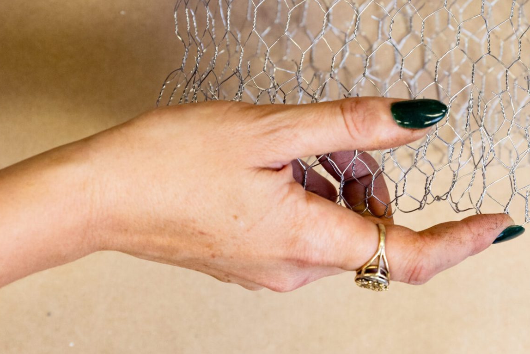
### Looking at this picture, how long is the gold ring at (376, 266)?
0.9 inches.

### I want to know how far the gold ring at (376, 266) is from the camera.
15.4 inches.

